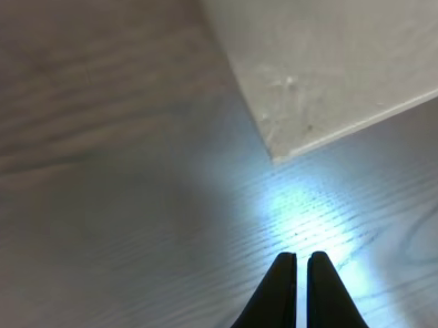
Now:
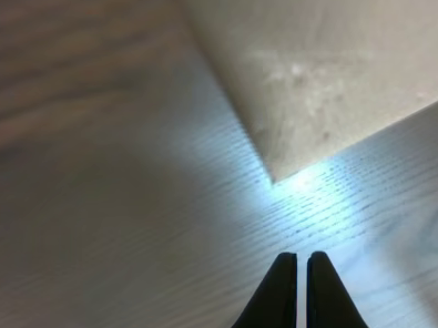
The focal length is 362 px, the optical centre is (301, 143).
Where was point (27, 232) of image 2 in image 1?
[90, 215]
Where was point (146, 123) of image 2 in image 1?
[188, 137]
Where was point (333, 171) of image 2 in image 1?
[325, 184]
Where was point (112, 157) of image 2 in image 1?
[160, 161]
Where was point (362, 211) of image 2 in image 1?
[348, 221]
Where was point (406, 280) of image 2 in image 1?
[388, 290]
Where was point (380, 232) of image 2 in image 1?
[364, 241]
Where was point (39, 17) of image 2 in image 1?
[127, 60]
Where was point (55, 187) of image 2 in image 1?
[117, 182]
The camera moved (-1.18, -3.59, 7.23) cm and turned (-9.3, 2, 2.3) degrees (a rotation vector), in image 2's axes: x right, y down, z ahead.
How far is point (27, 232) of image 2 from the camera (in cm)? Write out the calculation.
Match in image 1: (90, 215)
Lens distortion: small
With the camera's turn undone = (90, 215) rotated by (9.3, -2, -2.3) degrees = (79, 165)
Shift in y = 165 - 232 = -67 px
Pixels from centre = 165 - 143 = 22 px
Depth = (focal length * move down - pixels from centre * move ahead) / shift = (362 * (-3.59) - 22 * 7.23) / (-67) = (-1299.58 - 159.06) / (-67) = -1458.64 / (-67) = 21.8 cm
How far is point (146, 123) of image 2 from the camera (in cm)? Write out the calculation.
Match in image 1: (188, 137)
Lens distortion: small
With the camera's turn undone = (188, 137) rotated by (9.3, -2, -2.3) degrees = (171, 82)
Shift in y = 82 - 123 = -41 px
Pixels from centre = 82 - 143 = -61 px
Depth = (focal length * move down - pixels from centre * move ahead) / shift = (362 * (-3.59) - (-61) * 7.23) / (-41) = (-1299.58 - (-441.03)) / (-41) = -858.55 / (-41) = 20.9 cm
